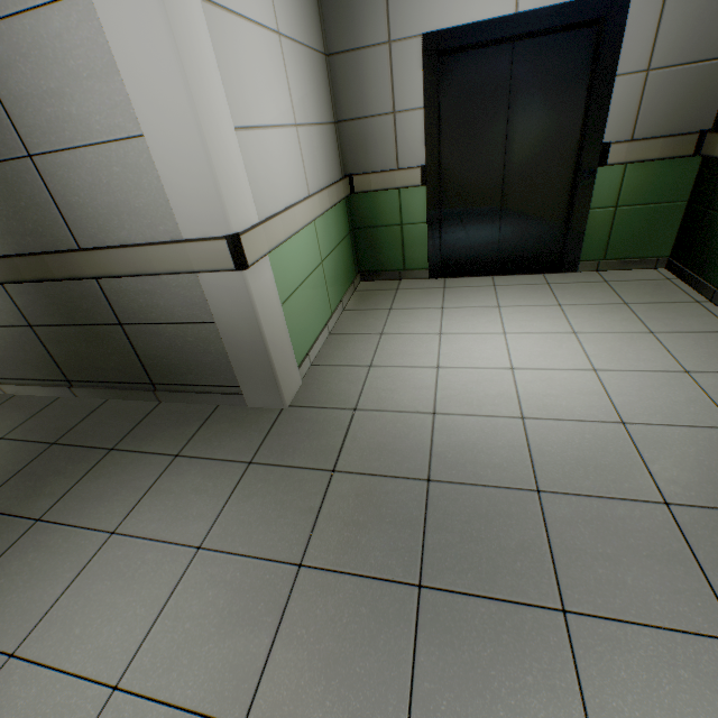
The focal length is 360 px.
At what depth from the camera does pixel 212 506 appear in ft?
6.01

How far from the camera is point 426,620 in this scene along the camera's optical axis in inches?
50.8

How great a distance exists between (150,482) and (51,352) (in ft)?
4.99

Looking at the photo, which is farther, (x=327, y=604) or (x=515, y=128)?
(x=515, y=128)

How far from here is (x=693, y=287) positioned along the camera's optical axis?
10.1ft

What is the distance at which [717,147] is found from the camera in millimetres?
2760

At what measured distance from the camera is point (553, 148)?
3.29 m

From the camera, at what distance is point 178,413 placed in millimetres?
2541

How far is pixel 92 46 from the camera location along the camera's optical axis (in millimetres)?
1514

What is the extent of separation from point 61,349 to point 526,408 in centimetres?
325

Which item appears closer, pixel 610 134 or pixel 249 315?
pixel 249 315

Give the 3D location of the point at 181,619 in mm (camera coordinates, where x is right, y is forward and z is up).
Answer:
(-694, 1400, -1017)

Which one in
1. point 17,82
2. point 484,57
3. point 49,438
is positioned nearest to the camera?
point 17,82

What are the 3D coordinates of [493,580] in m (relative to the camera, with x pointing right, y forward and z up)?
(0.51, 1.37, -0.85)

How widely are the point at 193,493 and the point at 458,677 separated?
146cm

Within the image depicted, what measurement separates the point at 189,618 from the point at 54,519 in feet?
3.53

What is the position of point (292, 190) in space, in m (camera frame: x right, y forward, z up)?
(-0.47, 2.53, 1.19)

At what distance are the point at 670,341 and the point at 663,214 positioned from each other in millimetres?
1567

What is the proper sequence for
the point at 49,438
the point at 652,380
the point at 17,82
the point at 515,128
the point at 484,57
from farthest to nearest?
1. the point at 515,128
2. the point at 484,57
3. the point at 49,438
4. the point at 652,380
5. the point at 17,82

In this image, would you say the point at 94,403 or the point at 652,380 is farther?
the point at 94,403

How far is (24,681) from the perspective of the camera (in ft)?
4.25

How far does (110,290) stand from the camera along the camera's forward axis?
2.23 m

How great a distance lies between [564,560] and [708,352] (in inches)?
76.2
